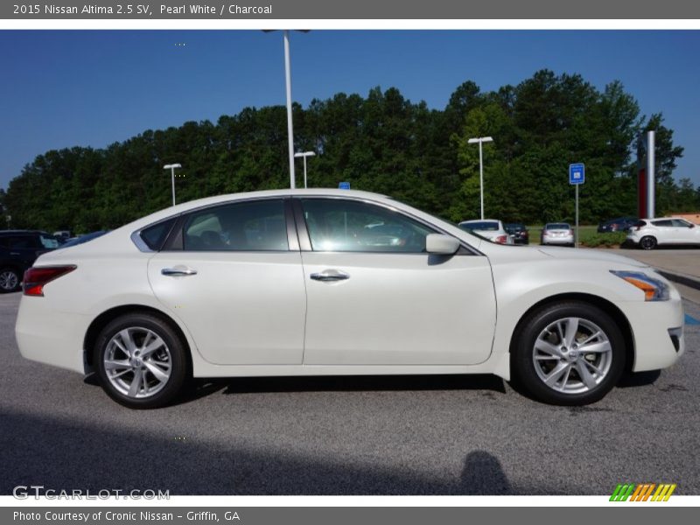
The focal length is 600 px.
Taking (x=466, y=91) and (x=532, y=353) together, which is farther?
(x=466, y=91)

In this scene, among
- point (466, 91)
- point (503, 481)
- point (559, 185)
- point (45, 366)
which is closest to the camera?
point (503, 481)

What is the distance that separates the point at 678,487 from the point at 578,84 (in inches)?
3199

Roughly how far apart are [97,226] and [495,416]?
79643 mm

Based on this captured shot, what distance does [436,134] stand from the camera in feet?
237

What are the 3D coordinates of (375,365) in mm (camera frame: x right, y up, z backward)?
(182, -724, -4195)

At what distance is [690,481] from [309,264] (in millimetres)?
2584

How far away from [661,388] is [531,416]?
1.35m

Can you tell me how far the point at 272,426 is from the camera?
3.99m

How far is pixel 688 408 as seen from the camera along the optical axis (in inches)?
163

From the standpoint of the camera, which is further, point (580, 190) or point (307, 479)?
point (580, 190)

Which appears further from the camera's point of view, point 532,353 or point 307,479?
point 532,353

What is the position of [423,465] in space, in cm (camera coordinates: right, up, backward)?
(41, -113, -331)

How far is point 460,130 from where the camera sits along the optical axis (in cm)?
7306

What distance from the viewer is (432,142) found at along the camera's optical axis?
71125 mm

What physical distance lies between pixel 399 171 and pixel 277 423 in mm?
65520

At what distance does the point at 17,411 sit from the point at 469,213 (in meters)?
64.4

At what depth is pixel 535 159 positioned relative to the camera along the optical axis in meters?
67.6

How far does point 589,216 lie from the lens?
6600 cm

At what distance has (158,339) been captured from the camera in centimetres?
432

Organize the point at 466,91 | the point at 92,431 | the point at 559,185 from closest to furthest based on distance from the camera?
the point at 92,431 < the point at 559,185 < the point at 466,91

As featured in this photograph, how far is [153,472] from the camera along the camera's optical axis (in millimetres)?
3307

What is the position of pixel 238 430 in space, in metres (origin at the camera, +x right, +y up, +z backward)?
(-0.74, -1.11, -3.95)
